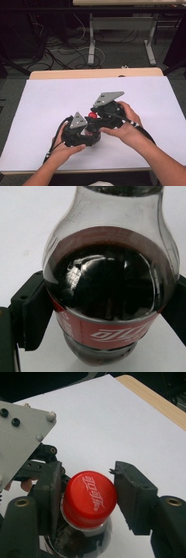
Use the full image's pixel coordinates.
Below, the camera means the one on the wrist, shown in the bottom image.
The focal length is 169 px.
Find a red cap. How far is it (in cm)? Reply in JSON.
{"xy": [88, 500], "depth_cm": 10.4}
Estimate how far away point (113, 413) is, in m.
0.438
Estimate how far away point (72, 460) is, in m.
0.348
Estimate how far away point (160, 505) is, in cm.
8.2
